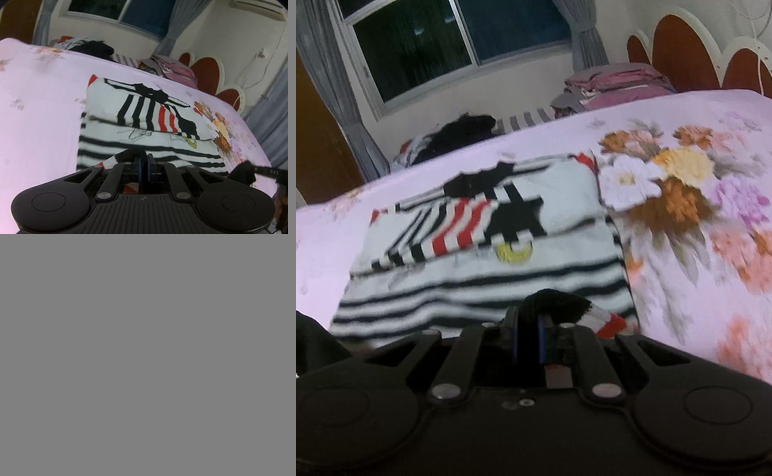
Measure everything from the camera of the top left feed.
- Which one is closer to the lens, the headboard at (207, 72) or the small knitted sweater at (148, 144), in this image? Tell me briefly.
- That would be the small knitted sweater.
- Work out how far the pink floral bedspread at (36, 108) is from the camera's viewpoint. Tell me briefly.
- Its depth is about 23 cm.
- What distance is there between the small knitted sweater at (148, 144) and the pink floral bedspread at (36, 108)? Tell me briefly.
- Roughly 28 cm.
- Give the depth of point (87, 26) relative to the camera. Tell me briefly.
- About 135 cm.
